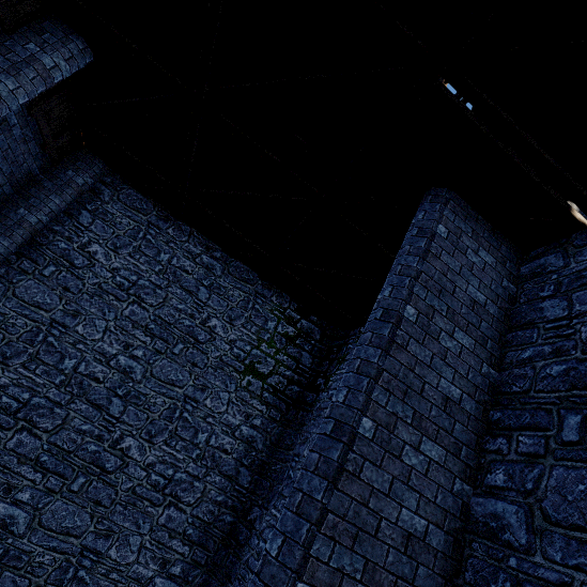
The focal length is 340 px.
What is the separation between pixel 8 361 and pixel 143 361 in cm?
267

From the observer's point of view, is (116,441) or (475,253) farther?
(116,441)

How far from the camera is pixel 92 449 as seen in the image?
7562 mm

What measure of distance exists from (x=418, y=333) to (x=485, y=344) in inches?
45.2

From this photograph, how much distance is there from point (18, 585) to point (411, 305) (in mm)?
8889

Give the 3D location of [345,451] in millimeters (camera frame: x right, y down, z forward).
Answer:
(525, 1582, 3350)

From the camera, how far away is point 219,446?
8.54 metres

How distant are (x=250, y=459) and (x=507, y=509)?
6.64m

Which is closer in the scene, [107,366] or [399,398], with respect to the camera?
[399,398]

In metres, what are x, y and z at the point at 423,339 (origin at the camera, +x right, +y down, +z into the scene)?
(1.60, 0.57, 4.12)

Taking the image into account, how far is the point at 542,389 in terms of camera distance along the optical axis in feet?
12.3

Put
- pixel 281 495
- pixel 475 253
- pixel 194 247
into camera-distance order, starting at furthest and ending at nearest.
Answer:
pixel 194 247 → pixel 281 495 → pixel 475 253

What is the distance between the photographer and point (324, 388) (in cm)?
909

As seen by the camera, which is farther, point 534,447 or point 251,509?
point 251,509

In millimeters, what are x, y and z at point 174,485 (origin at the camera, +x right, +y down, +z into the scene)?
(-2758, 4503, 7921)

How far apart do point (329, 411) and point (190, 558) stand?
21.9 feet

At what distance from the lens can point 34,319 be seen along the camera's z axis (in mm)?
7930

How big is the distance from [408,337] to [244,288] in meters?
6.74

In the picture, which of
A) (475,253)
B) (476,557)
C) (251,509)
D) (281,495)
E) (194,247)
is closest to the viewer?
(476,557)

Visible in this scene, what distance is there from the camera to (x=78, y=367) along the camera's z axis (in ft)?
26.1

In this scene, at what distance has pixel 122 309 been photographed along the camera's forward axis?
8693 millimetres

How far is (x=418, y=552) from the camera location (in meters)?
3.27

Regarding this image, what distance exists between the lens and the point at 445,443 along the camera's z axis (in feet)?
12.4
